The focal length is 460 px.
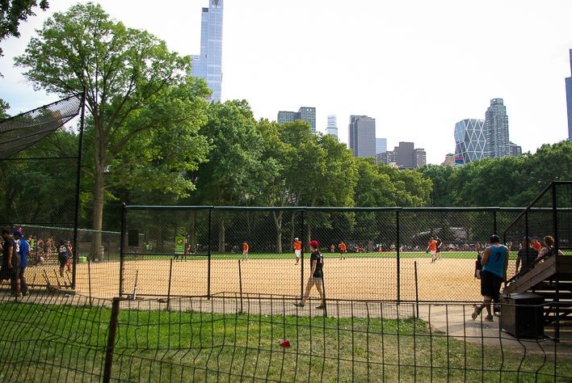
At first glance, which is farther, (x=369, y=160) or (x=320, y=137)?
(x=369, y=160)

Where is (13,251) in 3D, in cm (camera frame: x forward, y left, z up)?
(1207, 724, -160)

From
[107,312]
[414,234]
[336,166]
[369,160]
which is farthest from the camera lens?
[369,160]

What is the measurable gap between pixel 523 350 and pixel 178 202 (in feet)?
145

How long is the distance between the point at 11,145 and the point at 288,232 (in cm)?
931

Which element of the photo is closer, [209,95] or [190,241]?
[190,241]

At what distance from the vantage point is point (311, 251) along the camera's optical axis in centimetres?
1130

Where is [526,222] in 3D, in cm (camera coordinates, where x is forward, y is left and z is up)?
(982, -515, -67)

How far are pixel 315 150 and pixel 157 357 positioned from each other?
50392 millimetres

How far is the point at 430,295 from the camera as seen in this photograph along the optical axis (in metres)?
13.4

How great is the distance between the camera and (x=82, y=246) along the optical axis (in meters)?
27.5

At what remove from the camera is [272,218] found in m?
13.1

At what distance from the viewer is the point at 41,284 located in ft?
43.1

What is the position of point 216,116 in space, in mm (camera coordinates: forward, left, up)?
(47342, 7182, 7769)

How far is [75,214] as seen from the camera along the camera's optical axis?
1302 cm

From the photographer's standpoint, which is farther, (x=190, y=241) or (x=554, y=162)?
(x=554, y=162)

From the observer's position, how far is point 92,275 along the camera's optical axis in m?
18.3

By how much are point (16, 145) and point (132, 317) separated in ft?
29.7

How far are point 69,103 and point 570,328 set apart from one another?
1351 centimetres

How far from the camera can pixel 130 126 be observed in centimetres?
3388

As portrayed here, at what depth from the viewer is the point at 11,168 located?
2472 centimetres

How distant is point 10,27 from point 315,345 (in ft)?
52.0

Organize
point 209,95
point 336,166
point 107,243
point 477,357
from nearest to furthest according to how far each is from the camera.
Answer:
point 477,357 → point 107,243 → point 209,95 → point 336,166
